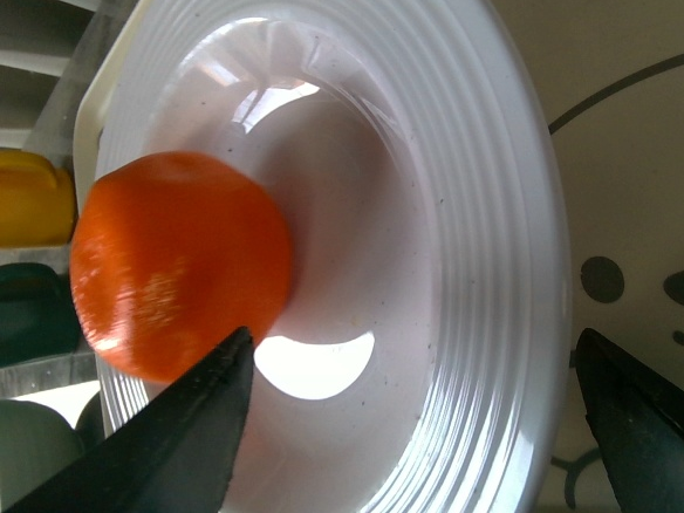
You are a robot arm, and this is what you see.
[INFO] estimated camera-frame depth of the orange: 13 centimeters
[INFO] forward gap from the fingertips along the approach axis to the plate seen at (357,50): 5 centimeters
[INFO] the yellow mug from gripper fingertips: 35 centimeters
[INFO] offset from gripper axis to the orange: Left 6 centimeters / up 0 centimeters
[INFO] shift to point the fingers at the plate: Left 1 centimeter / up 5 centimeters
